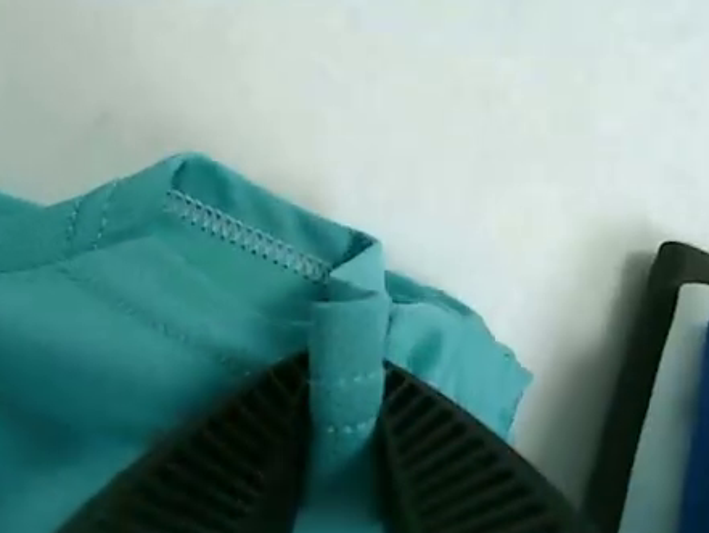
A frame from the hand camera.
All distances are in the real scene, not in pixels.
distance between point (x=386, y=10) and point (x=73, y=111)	8 cm.
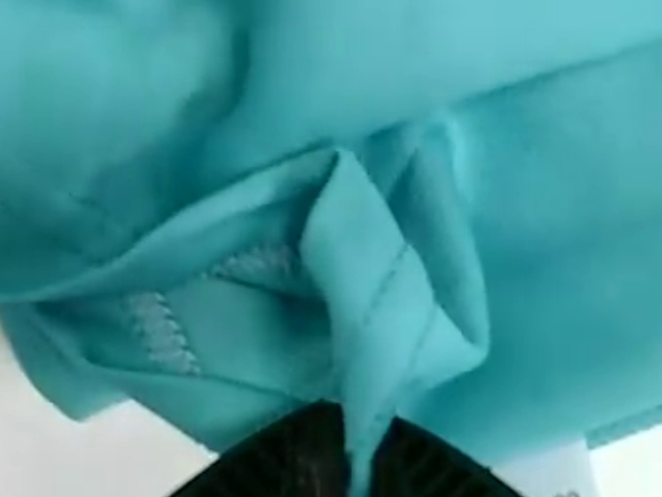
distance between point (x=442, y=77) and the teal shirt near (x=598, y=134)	3 cm.
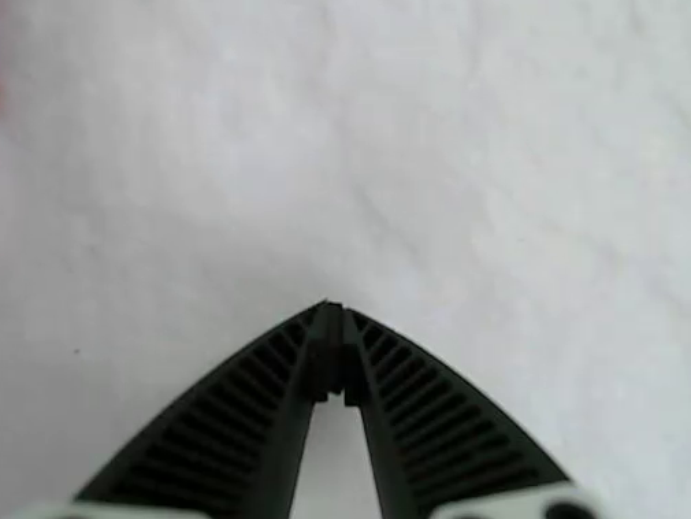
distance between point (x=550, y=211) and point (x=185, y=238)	7 cm.
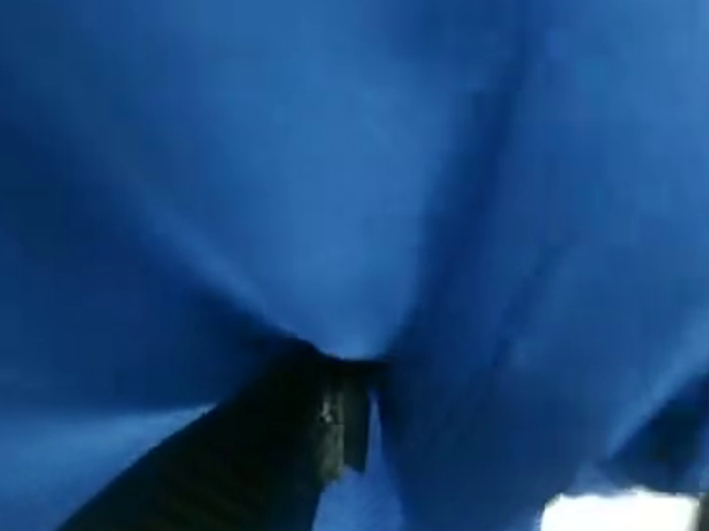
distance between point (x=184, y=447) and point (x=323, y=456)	2 cm.
